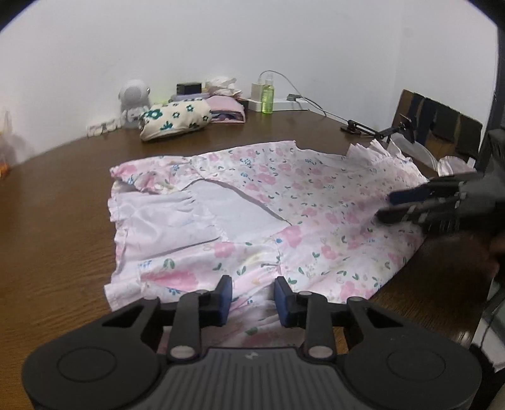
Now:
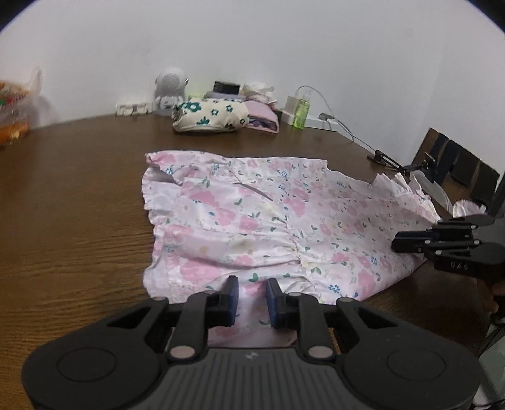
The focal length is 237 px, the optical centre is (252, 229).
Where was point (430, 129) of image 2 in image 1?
[404, 91]
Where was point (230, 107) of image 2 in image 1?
[191, 107]
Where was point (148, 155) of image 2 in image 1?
[111, 169]
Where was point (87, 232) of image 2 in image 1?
[67, 252]
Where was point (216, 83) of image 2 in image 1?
[178, 85]
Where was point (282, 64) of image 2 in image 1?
[241, 54]
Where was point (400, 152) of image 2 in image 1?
[378, 118]
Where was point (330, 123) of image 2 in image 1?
[300, 103]
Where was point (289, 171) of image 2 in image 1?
[253, 158]
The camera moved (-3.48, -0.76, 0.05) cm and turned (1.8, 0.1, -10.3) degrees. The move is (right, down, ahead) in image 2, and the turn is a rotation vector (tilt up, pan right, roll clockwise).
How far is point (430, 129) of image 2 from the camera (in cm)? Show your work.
Match in image 1: (404, 91)
Lens distortion: too large to triangulate
Depth ≈ 75.5 cm
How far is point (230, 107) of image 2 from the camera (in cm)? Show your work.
Match in image 1: (191, 107)
Lens distortion: too large to triangulate
Depth ≈ 42.0 cm
